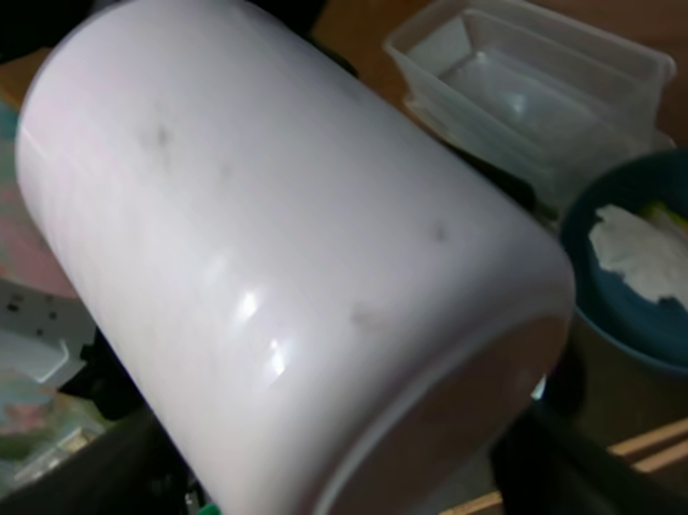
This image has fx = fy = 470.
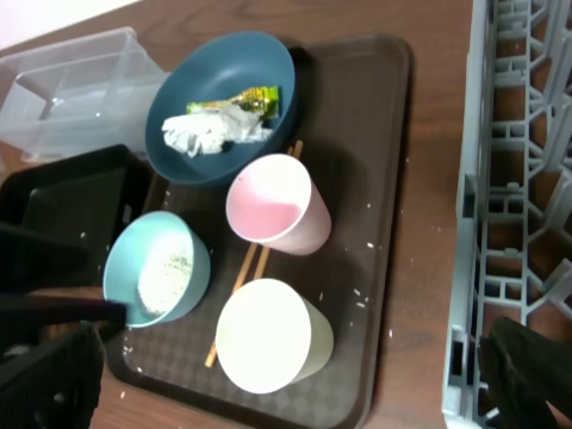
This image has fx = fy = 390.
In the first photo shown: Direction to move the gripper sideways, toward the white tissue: right.
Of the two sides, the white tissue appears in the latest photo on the left.
